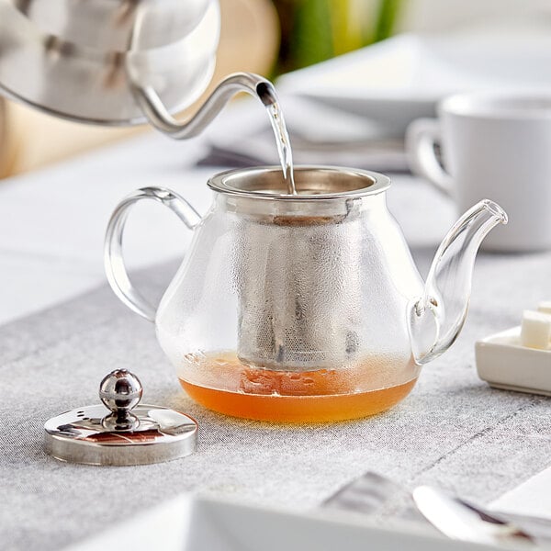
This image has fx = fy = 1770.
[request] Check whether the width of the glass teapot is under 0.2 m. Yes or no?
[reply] yes
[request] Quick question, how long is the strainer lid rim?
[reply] ~0.081 m
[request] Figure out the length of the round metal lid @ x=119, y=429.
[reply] ~0.064 m
